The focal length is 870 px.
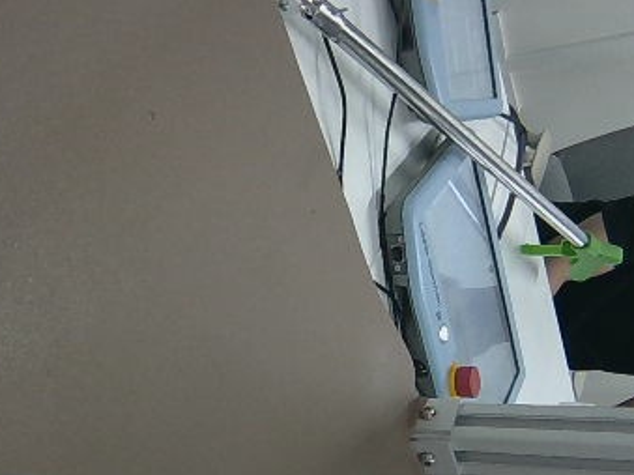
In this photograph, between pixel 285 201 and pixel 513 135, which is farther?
pixel 513 135

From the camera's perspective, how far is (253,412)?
35.4cm

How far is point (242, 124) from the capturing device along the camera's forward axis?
365 millimetres

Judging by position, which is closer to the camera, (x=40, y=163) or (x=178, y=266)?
(x=40, y=163)

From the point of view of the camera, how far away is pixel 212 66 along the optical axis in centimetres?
34.9

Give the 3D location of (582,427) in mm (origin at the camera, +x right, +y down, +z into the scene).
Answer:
(136, 98, 461)

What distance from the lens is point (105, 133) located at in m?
0.288

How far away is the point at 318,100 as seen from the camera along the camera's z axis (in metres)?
0.669

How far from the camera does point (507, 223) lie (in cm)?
106.8

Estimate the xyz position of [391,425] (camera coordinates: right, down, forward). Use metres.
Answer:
(0.041, 0.102, 0.475)

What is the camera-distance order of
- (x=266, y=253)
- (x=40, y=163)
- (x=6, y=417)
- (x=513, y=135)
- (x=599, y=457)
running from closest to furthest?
1. (x=6, y=417)
2. (x=40, y=163)
3. (x=266, y=253)
4. (x=599, y=457)
5. (x=513, y=135)

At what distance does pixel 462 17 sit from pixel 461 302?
0.929 feet

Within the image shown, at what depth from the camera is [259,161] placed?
14.76 inches

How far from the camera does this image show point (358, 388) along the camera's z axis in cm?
44.2

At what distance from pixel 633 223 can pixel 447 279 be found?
84.8 cm

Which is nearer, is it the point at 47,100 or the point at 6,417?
the point at 6,417

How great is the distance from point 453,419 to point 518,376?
50.1 centimetres

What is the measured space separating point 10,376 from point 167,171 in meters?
0.105

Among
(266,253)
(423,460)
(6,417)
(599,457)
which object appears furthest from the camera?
(423,460)

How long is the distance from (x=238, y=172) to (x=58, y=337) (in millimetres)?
125

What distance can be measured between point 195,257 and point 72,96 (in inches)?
3.20

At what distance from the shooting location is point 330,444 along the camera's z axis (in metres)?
0.411

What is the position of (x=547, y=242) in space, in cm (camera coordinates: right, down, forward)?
(29.9, 0.8, 118.7)
